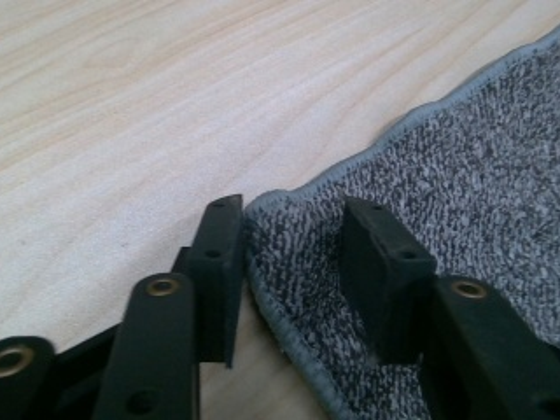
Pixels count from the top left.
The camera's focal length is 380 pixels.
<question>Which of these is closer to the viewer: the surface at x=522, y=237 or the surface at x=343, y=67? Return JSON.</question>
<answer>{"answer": "surface at x=522, y=237"}</answer>
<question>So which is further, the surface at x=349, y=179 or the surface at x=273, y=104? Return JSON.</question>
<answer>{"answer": "surface at x=273, y=104"}</answer>
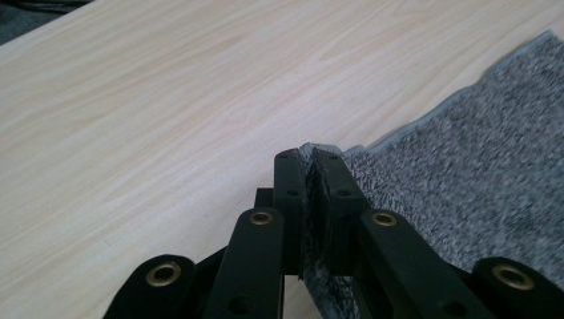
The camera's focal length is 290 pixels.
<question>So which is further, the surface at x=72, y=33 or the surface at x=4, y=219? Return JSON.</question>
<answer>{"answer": "surface at x=72, y=33"}</answer>
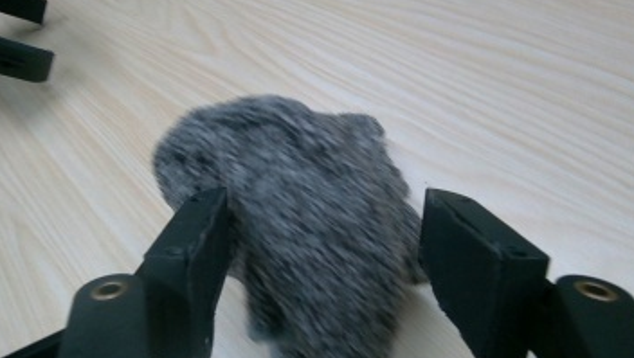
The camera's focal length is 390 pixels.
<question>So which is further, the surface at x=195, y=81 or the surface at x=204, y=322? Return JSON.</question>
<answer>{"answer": "surface at x=195, y=81"}</answer>
